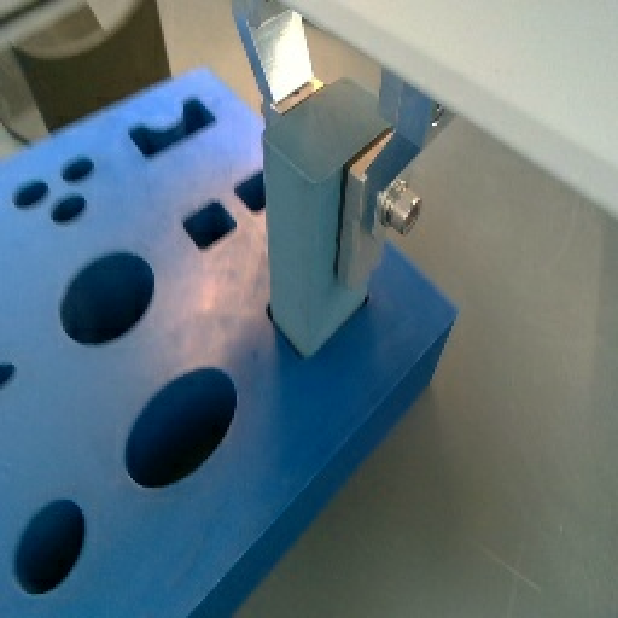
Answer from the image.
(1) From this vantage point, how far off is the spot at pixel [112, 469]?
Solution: about 140 mm
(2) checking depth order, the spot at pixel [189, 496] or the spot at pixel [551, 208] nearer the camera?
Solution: the spot at pixel [189, 496]
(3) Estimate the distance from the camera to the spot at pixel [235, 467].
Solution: about 142 mm
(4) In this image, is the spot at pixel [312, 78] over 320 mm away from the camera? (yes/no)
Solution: no
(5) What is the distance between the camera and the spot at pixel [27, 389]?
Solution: about 154 mm
